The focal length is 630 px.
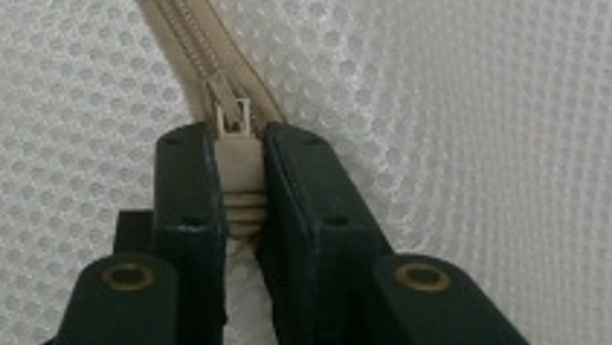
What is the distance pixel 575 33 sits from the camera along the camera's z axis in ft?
0.506

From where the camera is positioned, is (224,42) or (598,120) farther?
(598,120)

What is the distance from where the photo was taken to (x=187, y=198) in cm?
7.8

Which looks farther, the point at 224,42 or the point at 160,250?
the point at 224,42

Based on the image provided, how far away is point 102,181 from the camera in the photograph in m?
0.094

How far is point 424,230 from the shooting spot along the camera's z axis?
12.8cm

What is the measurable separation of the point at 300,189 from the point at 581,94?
0.095m

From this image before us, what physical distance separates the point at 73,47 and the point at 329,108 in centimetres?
4.9

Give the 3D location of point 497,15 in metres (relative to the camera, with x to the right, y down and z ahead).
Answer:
(0.043, -0.036, 0.154)

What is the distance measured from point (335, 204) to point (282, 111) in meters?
0.025

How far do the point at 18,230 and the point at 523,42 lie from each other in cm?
11.7

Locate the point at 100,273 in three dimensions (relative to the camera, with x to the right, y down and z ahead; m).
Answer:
(-0.022, 0.011, 0.067)

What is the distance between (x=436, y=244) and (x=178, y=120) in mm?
59

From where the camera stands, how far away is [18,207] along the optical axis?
10.9 centimetres

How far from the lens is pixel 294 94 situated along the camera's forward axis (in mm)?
98

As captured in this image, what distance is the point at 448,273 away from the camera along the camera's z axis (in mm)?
74

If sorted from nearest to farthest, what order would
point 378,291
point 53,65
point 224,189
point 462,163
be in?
point 378,291 → point 224,189 → point 53,65 → point 462,163

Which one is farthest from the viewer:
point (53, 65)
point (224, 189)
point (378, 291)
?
point (53, 65)

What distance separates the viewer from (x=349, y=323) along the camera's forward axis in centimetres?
7.8

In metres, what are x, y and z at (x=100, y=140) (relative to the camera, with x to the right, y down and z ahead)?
(-0.033, -0.005, 0.096)

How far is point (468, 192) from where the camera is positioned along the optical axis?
13.7 cm
